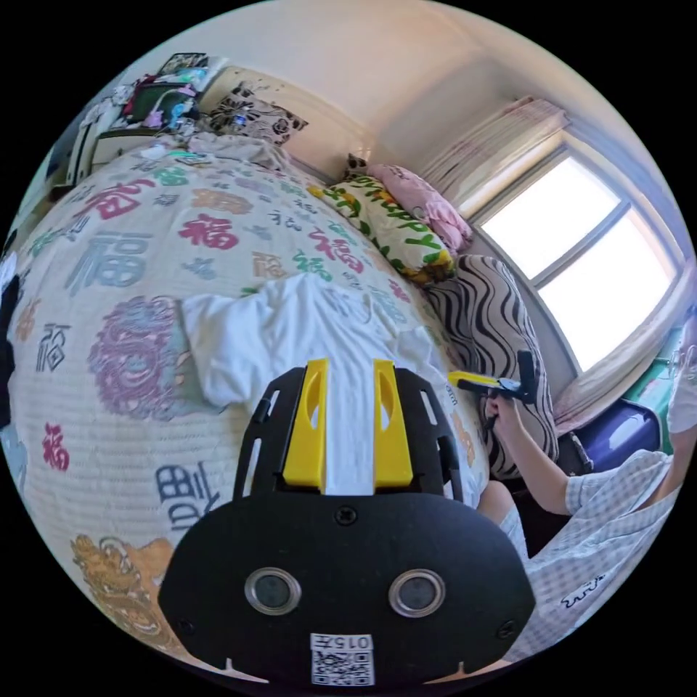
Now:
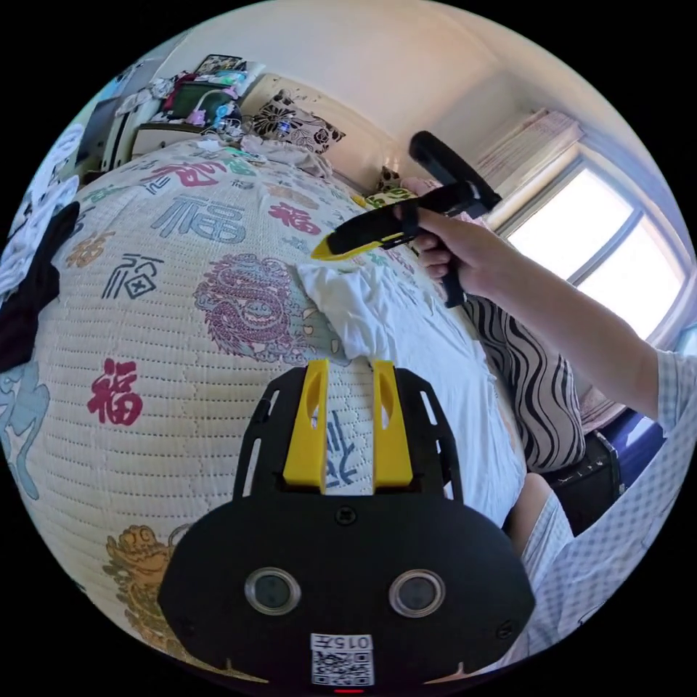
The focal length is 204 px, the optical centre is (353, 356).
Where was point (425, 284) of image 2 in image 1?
[376, 283]
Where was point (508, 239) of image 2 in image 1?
[482, 228]
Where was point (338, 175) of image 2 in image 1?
[301, 164]
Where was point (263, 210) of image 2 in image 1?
[172, 232]
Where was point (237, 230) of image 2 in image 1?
[137, 267]
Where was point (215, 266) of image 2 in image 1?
[107, 321]
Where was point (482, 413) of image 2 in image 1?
hidden
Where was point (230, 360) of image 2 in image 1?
[114, 419]
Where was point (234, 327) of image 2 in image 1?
[116, 387]
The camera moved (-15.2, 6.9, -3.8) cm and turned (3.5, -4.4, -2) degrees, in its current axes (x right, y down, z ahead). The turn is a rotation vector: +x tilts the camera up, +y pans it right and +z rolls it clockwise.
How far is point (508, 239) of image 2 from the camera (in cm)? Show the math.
Match in image 1: (482, 228)
Lens distortion: too large to triangulate
Depth by eye ≈ 141.6 cm
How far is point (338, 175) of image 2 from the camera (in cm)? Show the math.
Match in image 1: (301, 164)
Lens distortion: too large to triangulate
Depth by eye ≈ 141.4 cm
